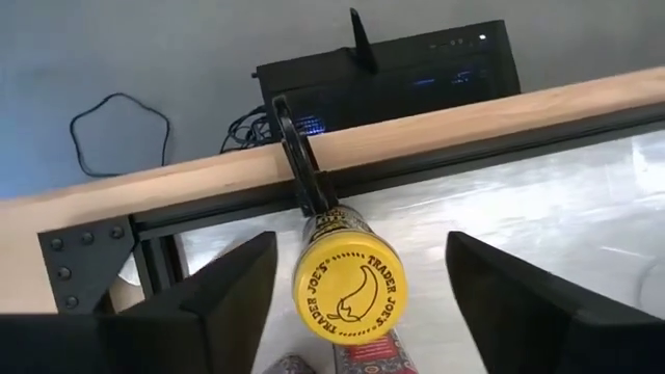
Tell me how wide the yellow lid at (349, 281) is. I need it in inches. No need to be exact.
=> Probably around 2 inches.
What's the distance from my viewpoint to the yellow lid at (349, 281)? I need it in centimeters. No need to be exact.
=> Approximately 13 centimeters.
